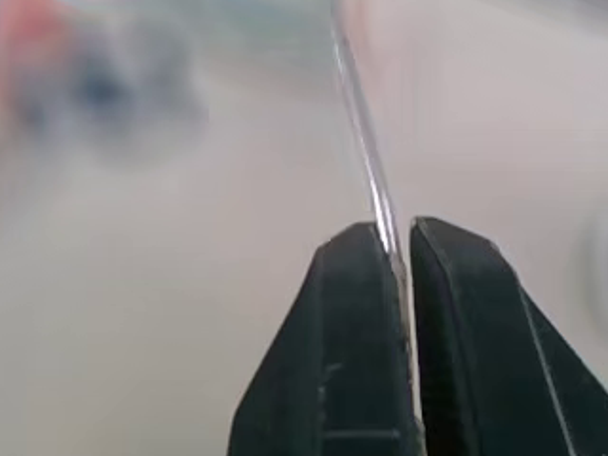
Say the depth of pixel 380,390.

6.4 cm

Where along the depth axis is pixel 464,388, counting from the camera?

6.6 cm

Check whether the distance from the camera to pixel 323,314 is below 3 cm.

No

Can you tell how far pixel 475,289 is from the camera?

7.5 cm

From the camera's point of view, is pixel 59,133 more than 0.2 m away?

Yes

